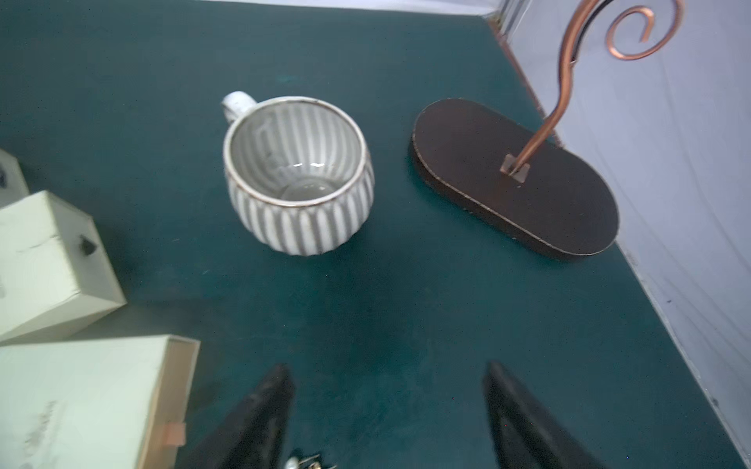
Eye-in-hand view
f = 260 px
Q1. What's the lateral misalignment of the striped mug seen at x=298, y=174 relative to the jaws? Give it in inches.
A1. 2.8 inches to the left

Q2. Using the camera on my hand, how far up or down is the striped mug seen at x=298, y=174 from where I point? Give it in inches.
A2. 1.1 inches up

